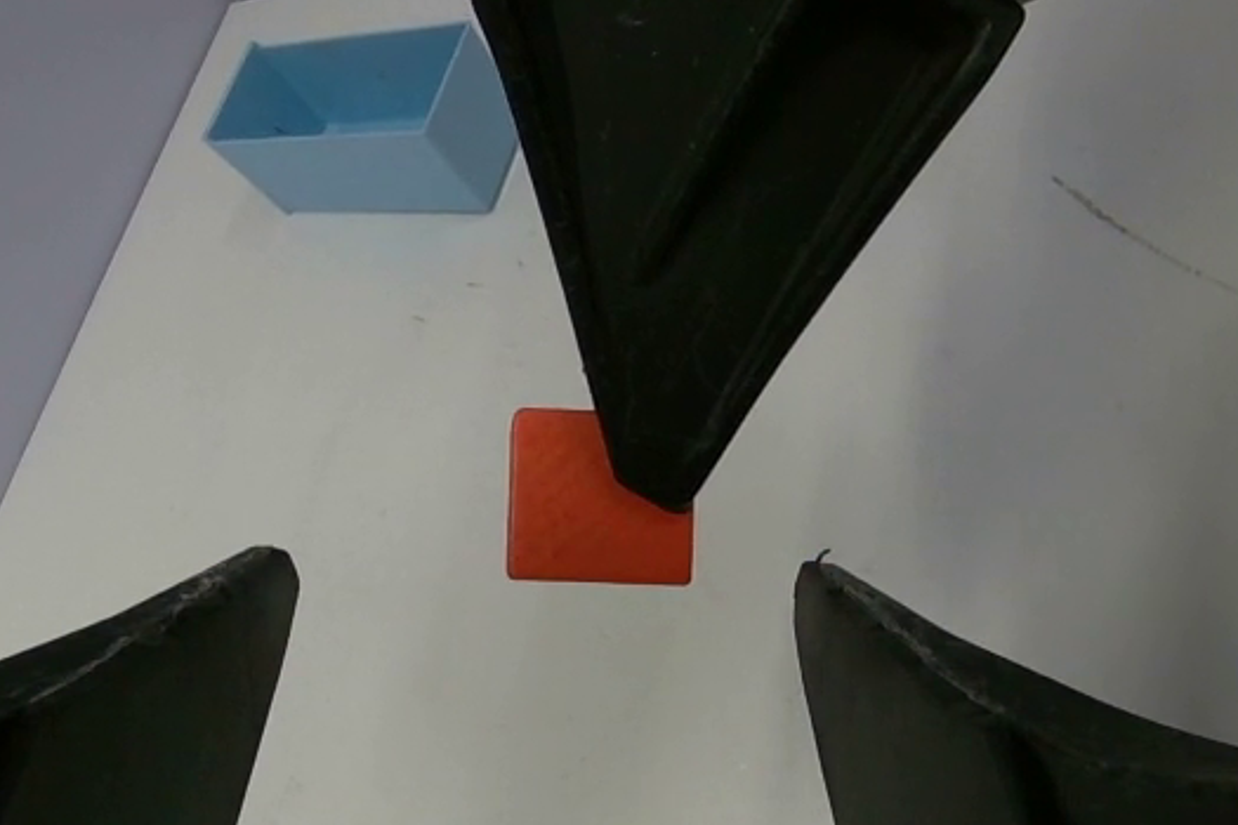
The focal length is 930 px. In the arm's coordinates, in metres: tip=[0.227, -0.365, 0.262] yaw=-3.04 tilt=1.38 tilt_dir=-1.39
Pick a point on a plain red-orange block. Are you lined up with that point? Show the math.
Plain red-orange block: at (578, 529)
Where the gripper would land, going straight down: (537, 581)
Offset right in the picture ≈ 0.007 m
Offset up in the picture ≈ 0.008 m
Picture right, in the arm's axes = (cos(yaw), sin(yaw)) = (cos(-3.04), sin(-3.04)) = (-0.995, -0.101)
Picture up, in the arm's axes = (-sin(yaw), cos(yaw)) = (0.101, -0.995)
Move = offset right * picture right + offset up * picture up = 0.007 * (-0.995, -0.101) + 0.008 * (0.101, -0.995) = (-0.006, -0.009) m
New position = tip + move = (0.227, -0.365) + (-0.006, -0.009) = (0.221, -0.374) m
Length of the move = sqrt((-0.006)^2 + (-0.009)^2) = 0.011 m
Lined up (within 0.02 m)? 0.011 < 0.02, so yes
